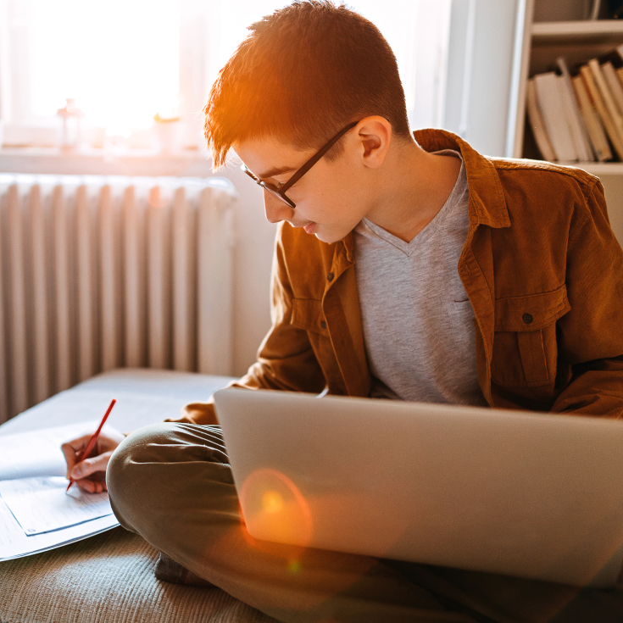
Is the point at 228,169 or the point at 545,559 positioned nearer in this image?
the point at 545,559

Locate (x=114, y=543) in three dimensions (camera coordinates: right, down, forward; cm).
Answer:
(-29, 34, 85)

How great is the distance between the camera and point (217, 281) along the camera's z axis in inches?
65.5

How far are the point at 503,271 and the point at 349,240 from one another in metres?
0.26

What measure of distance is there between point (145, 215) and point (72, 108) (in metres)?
0.43

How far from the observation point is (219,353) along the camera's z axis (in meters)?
1.70

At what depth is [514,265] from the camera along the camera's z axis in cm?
90

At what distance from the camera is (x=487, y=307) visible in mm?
883

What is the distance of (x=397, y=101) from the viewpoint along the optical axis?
2.85 ft

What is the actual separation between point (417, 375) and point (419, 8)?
126 centimetres

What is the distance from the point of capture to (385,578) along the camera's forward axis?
62 cm

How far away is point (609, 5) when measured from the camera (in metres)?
1.35

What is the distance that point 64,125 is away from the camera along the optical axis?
178 centimetres

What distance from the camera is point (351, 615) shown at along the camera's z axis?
0.58 metres

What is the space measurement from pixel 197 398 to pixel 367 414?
983 mm

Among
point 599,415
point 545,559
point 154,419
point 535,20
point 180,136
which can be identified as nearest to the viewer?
point 545,559

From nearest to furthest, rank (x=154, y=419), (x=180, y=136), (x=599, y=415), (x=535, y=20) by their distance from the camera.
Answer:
(x=599, y=415) < (x=154, y=419) < (x=535, y=20) < (x=180, y=136)

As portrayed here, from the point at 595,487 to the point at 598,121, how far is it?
1.10 metres

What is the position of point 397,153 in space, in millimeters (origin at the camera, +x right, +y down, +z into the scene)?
(134, -245, 901)

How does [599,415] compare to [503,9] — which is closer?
[599,415]

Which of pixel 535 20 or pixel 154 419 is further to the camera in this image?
pixel 535 20

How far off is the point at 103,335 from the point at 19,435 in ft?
1.85

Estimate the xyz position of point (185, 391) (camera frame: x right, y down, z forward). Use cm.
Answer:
(-32, 20, 146)
